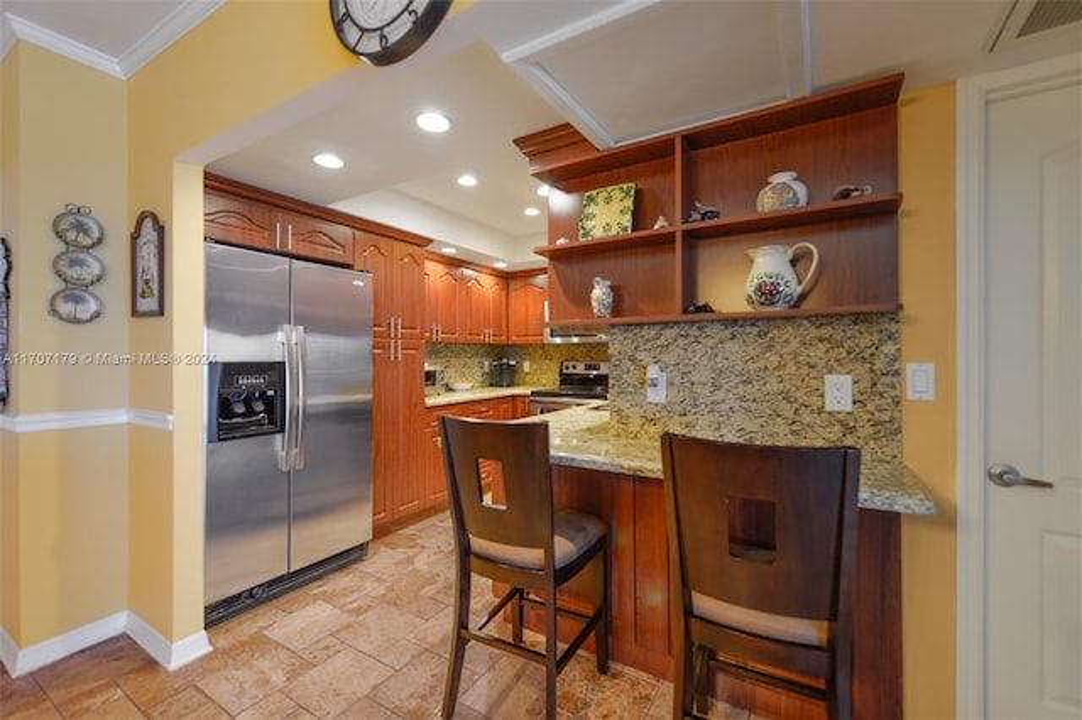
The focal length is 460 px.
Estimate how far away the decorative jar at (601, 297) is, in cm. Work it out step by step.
Edges: (601, 277), (601, 318)
Physical size ≈ 17.5 cm
Apparent size = 318 - 277 = 41 px
Depth = focal length * physical size / apparent size = 460 * 17.5 / 41 = 196.3 cm
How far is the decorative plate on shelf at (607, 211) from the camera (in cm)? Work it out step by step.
Edges: (579, 212), (634, 212)
Physical size ≈ 23.4 cm
Apparent size = 634 - 579 = 55 px
Depth = focal length * physical size / apparent size = 460 * 23.4 / 55 = 195.7 cm
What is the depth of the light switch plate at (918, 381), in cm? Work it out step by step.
Edges: (920, 361), (920, 401)
Physical size ≈ 12.6 cm
Apparent size = 401 - 361 = 40 px
Depth = focal length * physical size / apparent size = 460 * 12.6 / 40 = 144.9 cm
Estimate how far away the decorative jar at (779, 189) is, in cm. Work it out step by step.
Edges: (756, 197), (808, 197)
Physical size ≈ 18.0 cm
Apparent size = 808 - 756 = 52 px
Depth = focal length * physical size / apparent size = 460 * 18.0 / 52 = 159.2 cm
